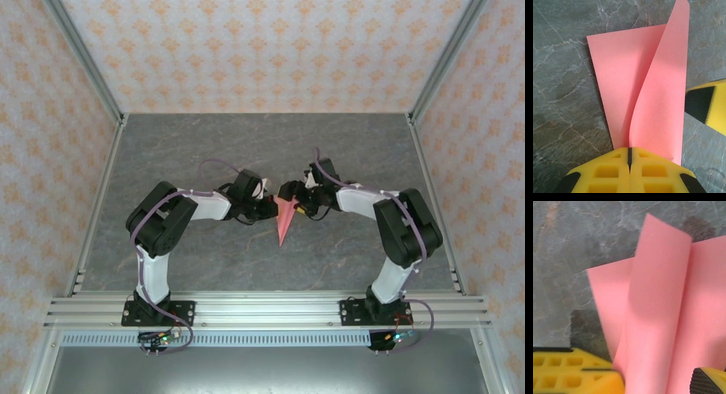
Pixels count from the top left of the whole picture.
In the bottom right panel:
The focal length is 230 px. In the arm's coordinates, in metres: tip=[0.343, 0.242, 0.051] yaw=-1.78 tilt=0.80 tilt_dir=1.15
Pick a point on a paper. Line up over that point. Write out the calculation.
Paper: at (683, 316)
Going straight down, the gripper lands at: (646, 352)
Gap right in the picture ≈ 0.013 m
Gap up in the picture ≈ 0.020 m
Picture right, in the arm's axes = (cos(yaw), sin(yaw)) = (cos(-1.78), sin(-1.78)) = (-0.208, -0.978)
Picture up, in the arm's axes = (-sin(yaw), cos(yaw)) = (0.978, -0.208)
Move = gap right * picture right + gap up * picture up = 0.013 * (-0.208, -0.978) + 0.020 * (0.978, -0.208) = (0.017, -0.017) m
Goal = tip + move = (0.343, 0.242) + (0.017, -0.017) = (0.360, 0.225) m
Length of the move = sqrt(0.017^2 + (-0.017)^2) = 0.024 m
Lined up already (within 0.02 m)? 0.024 >= 0.02, so no
